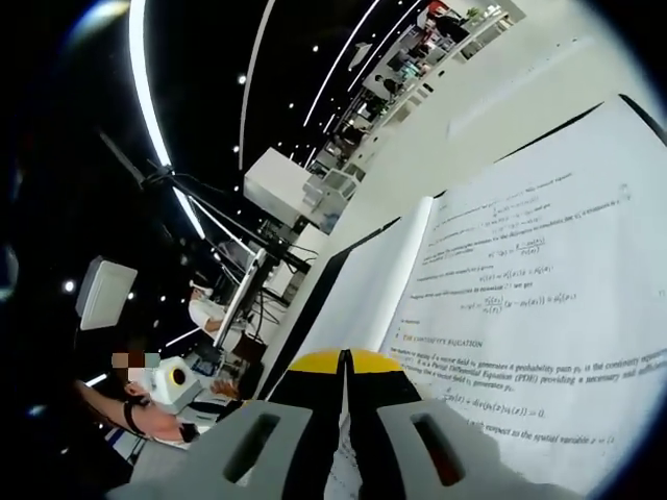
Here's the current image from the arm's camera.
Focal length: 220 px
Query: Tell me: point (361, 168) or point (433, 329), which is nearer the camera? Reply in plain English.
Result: Point (433, 329) is nearer.
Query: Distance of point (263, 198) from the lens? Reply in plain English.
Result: Roughly 170.0 in.
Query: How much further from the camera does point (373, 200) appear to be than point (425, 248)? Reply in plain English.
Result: My estimate is 10.7 in.
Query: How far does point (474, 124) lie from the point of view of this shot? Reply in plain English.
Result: Somewhere near 7.4 in.
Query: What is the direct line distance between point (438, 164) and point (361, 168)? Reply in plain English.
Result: Best guess: 109.8 in.
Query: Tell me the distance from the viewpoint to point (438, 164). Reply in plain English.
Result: Close to 9.0 in.
